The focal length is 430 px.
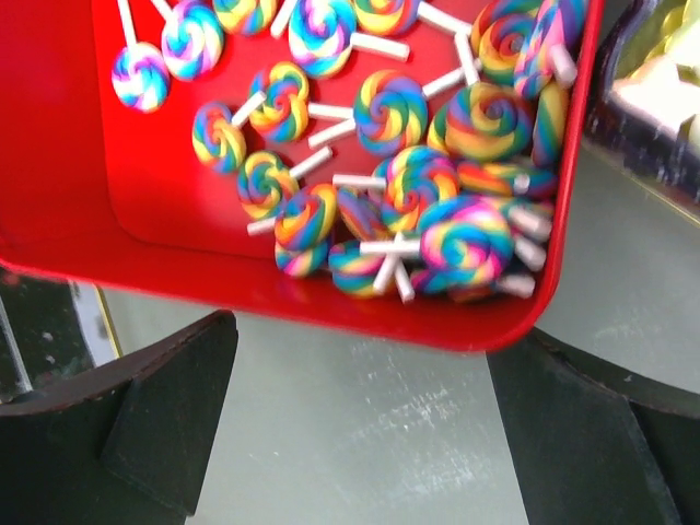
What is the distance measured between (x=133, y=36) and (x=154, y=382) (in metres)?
0.145

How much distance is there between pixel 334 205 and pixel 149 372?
0.241ft

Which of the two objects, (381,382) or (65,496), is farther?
(381,382)

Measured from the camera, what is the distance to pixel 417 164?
0.413 ft

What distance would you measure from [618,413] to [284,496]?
0.176 meters

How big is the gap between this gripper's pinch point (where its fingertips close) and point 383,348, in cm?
2.6

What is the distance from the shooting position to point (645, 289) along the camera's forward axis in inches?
5.23

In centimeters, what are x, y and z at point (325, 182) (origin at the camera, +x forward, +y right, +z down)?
(15.4, -1.1, -2.9)

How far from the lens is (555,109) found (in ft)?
0.344

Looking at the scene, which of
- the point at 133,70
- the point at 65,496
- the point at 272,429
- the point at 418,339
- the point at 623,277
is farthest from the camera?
the point at 272,429

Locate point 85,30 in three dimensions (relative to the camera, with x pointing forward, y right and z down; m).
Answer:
(0.171, -0.110, -0.095)

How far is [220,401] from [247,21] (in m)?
0.129

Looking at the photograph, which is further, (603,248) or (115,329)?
(115,329)

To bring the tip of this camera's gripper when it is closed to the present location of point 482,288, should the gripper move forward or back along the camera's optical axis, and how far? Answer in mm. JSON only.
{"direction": "back", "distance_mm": 35}

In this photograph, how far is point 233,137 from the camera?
0.155 m

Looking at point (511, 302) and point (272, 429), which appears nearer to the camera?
point (511, 302)

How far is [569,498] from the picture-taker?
88 millimetres

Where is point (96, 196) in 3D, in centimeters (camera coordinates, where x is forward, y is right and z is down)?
(18.1, -11.1, -2.9)

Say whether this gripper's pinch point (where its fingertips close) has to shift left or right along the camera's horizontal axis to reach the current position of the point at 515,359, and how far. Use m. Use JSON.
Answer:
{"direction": "right", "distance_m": 0.043}

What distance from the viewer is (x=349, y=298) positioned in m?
0.128

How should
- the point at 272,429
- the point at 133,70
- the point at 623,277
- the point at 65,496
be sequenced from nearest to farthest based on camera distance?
the point at 65,496, the point at 623,277, the point at 133,70, the point at 272,429

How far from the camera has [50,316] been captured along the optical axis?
0.619 ft

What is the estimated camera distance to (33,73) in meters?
0.155

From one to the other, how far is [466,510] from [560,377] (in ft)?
0.361

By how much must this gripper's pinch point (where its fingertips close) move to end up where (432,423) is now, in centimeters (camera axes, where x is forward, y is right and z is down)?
(1.9, 2.9, 4.4)

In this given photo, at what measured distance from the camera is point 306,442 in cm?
19.1

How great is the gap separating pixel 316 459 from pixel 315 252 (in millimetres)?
104
